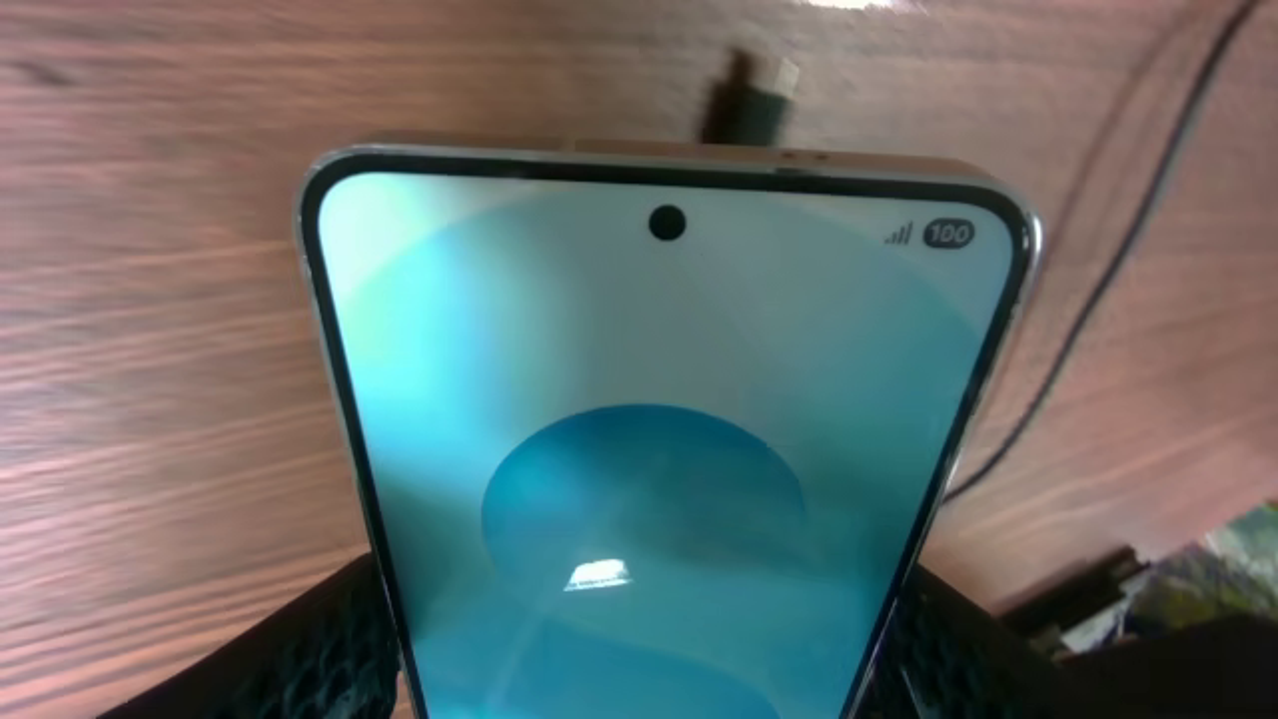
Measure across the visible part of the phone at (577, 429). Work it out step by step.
Physical size ≈ 7.0 cm
Edge pixels: (346, 429), (963, 429)
Apparent size = 963 - 346 = 617 px
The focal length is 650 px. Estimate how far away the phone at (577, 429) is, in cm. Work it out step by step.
Distance = focal length × physical size / apparent size = 650 × 7.0 / 617 = 7.4 cm
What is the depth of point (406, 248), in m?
0.06
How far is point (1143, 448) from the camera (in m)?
0.37
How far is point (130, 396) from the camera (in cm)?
11.1
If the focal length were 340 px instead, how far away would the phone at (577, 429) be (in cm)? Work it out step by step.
Distance = focal length × physical size / apparent size = 340 × 7.0 / 617 = 3.9 cm
